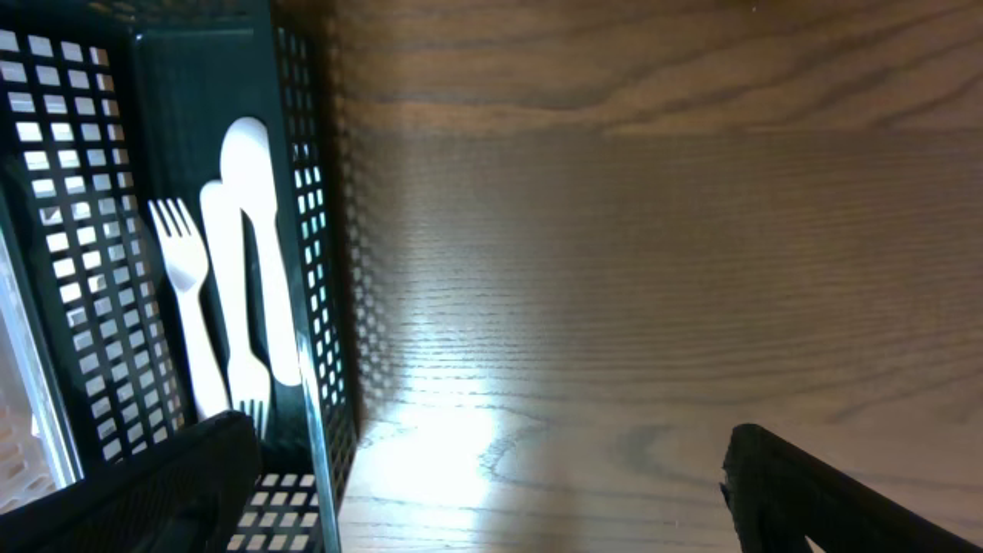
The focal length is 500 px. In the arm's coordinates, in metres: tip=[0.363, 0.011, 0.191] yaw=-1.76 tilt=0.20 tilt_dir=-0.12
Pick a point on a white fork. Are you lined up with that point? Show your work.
White fork: pixel (182, 246)
Spot straight below the gripper: (493, 253)
Offset right in the image ≈ -0.180 m
Offset up in the image ≈ 0.005 m
Image right, in the arm's axes = (cos(yaw), sin(yaw)) = (cos(-1.76), sin(-1.76)) = (-0.188, -0.982)
Image up, in the arm's axes = (-sin(yaw), cos(yaw)) = (0.982, -0.188)
Move = offset right × image right + offset up × image up = -0.180 × (-0.188, -0.982) + 0.005 × (0.982, -0.188) = (0.039, 0.176) m
Goal = tip + move = (0.363, 0.011) + (0.039, 0.176) = (0.402, 0.187) m
Distance to move = √(0.039² + 0.176²) = 0.180 m
Lined up (within 0.02 m)? 0.180 ≥ 0.02, so no
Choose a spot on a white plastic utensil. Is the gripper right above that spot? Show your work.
White plastic utensil: pixel (248, 166)
Spot straight below the gripper: (493, 253)
Offset right in the image ≈ -0.135 m
Offset up in the image ≈ 0.051 m
Image right, in the arm's axes = (cos(yaw), sin(yaw)) = (cos(-1.76), sin(-1.76)) = (-0.188, -0.982)
Image up, in the arm's axes = (-sin(yaw), cos(yaw)) = (0.982, -0.188)
Move = offset right × image right + offset up × image up = -0.135 × (-0.188, -0.982) + 0.051 × (0.982, -0.188) = (0.075, 0.123) m
Goal = tip + move = (0.363, 0.011) + (0.075, 0.123) = (0.438, 0.134) m
Distance to move = √(0.075² + 0.123²) = 0.144 m
Lined up (within 0.02 m)? 0.144 ≥ 0.02, so no
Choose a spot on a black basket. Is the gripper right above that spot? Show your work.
Black basket: pixel (134, 76)
Spot straight below the gripper: (493, 253)
Offset right in the image ≈ -0.194 m
Offset up in the image ≈ 0.098 m
Image right, in the arm's axes = (cos(yaw), sin(yaw)) = (cos(-1.76), sin(-1.76)) = (-0.188, -0.982)
Image up, in the arm's axes = (-sin(yaw), cos(yaw)) = (0.982, -0.188)
Move = offset right × image right + offset up × image up = -0.194 × (-0.188, -0.982) + 0.098 × (0.982, -0.188) = (0.133, 0.172) m
Goal = tip + move = (0.363, 0.011) + (0.133, 0.172) = (0.496, 0.183) m
Distance to move = √(0.133² + 0.172²) = 0.217 m
Lined up (within 0.02 m)? 0.217 ≥ 0.02, so no
